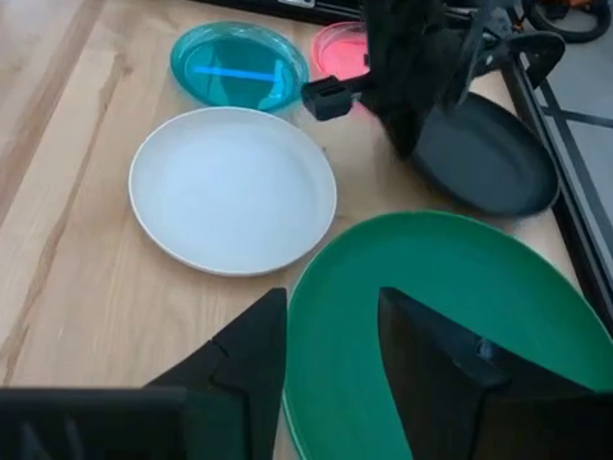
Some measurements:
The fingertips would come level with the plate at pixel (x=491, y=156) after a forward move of 37.7 centimeters.
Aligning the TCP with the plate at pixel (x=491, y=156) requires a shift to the right.
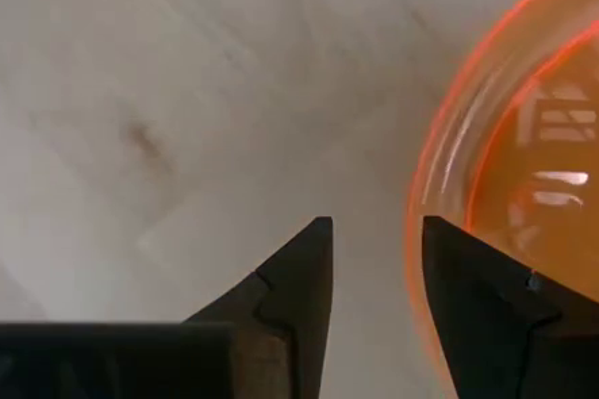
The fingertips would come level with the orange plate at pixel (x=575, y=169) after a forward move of 0.5 centimeters.
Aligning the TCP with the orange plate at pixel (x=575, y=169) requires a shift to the right.
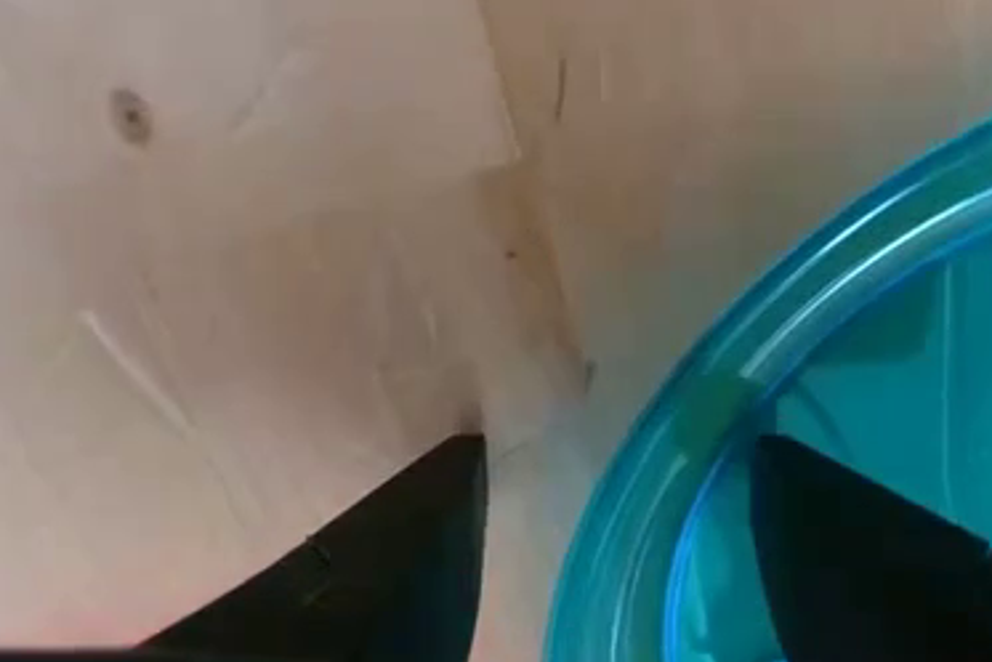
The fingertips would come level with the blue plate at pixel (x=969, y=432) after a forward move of 0.6 centimeters.
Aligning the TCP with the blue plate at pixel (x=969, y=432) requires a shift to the right.
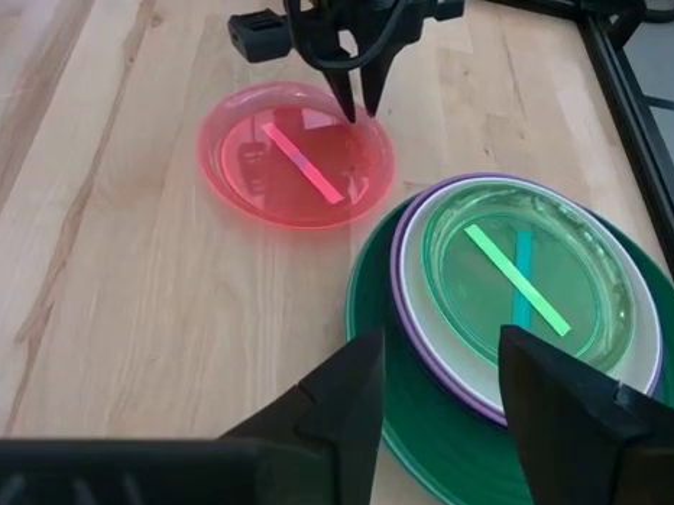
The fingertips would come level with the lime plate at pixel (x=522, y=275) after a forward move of 20.4 centimeters.
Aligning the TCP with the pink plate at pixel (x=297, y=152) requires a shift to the left.
